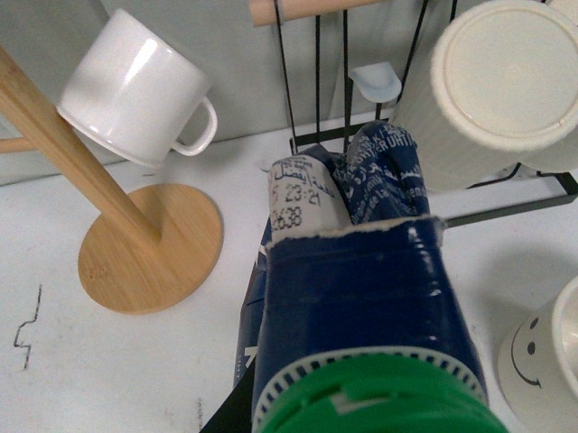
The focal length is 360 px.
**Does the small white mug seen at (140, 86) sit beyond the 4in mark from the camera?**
Yes

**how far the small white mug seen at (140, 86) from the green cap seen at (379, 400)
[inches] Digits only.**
7.8

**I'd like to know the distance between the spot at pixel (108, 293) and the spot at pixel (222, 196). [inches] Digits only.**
5.1

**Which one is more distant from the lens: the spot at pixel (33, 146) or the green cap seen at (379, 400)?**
spot at pixel (33, 146)

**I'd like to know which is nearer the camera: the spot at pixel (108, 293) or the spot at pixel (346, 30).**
spot at pixel (346, 30)

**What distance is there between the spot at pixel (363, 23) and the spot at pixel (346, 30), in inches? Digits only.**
0.8

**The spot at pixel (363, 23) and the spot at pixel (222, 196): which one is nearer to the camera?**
spot at pixel (363, 23)

